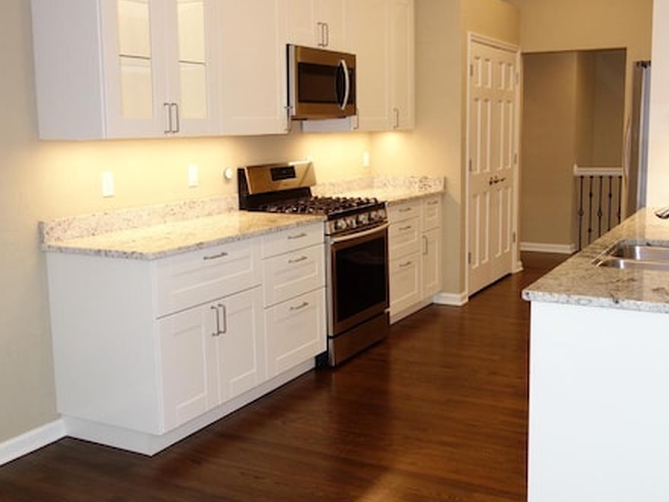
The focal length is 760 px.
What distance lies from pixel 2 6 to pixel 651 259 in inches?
117

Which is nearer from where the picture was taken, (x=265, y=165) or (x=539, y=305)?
(x=539, y=305)

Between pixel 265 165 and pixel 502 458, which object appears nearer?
pixel 502 458

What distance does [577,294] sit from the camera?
226 centimetres

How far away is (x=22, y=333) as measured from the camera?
348 centimetres

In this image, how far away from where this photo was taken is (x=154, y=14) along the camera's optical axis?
11.4 ft

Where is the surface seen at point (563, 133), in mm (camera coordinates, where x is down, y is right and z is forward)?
(-1257, 2442, 7897)

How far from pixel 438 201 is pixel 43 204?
3.23 meters

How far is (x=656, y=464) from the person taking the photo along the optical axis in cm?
224

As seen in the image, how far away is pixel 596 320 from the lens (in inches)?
88.9

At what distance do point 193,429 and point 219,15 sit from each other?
6.75 feet

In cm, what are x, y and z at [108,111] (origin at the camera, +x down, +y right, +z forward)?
(-60, -96, 329)

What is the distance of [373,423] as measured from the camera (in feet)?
12.1

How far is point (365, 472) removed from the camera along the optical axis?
3193 millimetres

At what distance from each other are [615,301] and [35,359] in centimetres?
259

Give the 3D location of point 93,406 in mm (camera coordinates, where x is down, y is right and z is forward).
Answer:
(701, -1084, 3518)

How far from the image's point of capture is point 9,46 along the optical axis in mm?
3324

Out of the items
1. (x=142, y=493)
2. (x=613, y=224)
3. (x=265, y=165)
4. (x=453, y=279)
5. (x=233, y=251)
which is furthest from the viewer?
(x=613, y=224)

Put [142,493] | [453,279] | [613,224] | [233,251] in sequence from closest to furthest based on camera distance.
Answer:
[142,493] → [233,251] → [453,279] → [613,224]

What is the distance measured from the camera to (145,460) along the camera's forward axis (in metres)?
3.38

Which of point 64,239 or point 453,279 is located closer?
point 64,239

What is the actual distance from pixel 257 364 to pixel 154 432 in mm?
715

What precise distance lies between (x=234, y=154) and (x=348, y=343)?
4.41 ft
